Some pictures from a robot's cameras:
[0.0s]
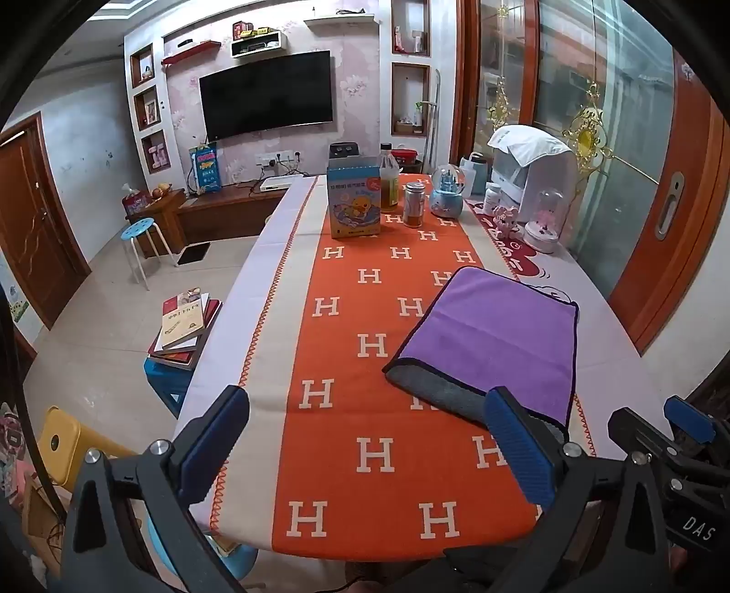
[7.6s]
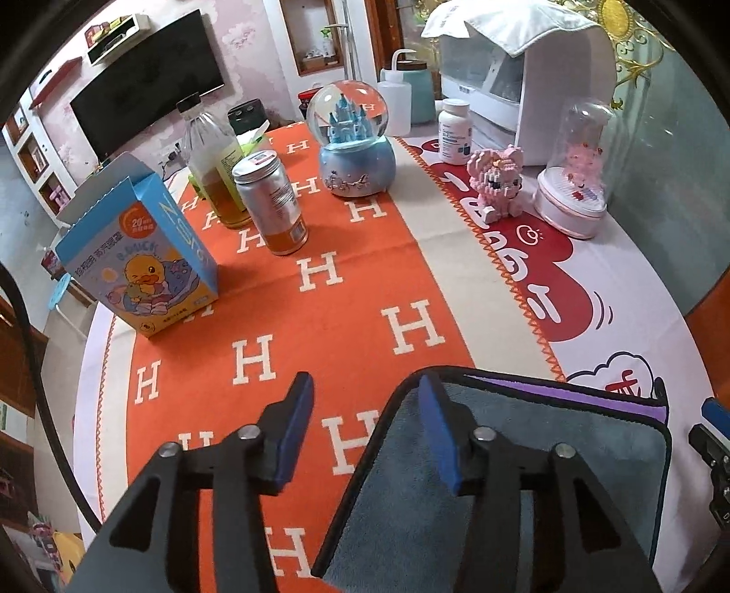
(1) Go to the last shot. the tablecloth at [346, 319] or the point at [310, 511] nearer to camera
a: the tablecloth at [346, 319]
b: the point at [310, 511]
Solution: b
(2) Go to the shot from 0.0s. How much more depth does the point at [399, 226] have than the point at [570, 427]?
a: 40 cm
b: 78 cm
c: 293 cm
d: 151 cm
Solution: a
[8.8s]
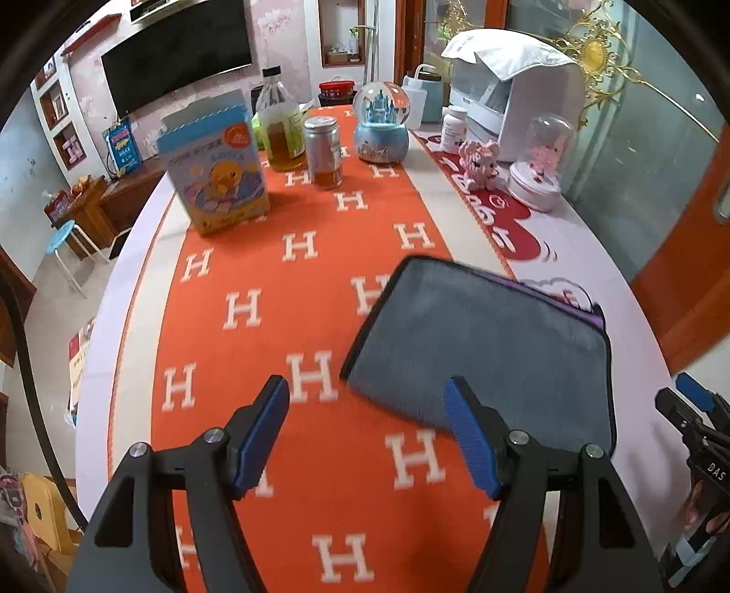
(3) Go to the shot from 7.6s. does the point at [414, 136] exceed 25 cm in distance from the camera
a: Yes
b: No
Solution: a
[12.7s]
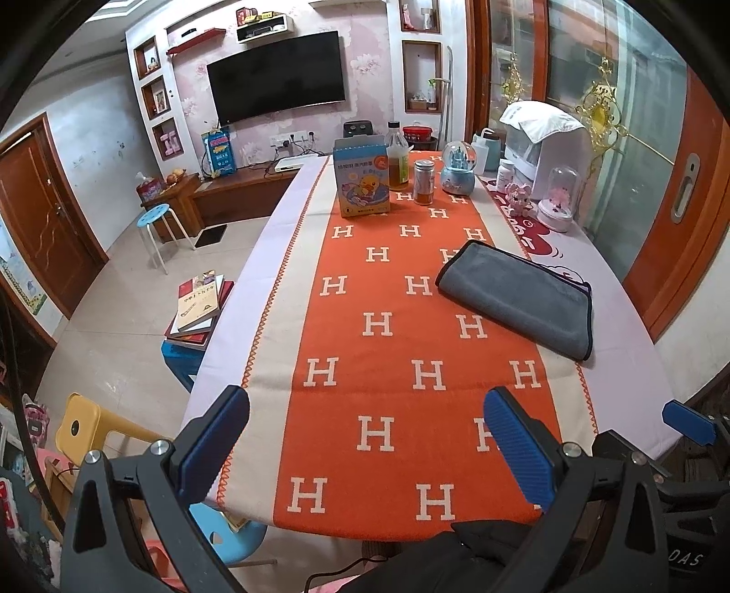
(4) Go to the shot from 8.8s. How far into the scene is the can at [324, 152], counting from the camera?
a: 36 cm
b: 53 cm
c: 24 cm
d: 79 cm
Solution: a
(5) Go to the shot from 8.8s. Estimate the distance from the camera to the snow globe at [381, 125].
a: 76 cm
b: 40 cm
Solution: b
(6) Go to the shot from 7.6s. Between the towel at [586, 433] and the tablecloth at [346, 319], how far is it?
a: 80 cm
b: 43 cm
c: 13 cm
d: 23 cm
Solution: d
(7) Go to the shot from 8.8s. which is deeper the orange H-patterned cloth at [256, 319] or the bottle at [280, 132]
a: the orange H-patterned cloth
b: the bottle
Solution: b
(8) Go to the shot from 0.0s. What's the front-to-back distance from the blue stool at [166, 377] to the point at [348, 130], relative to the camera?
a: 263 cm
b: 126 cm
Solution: b
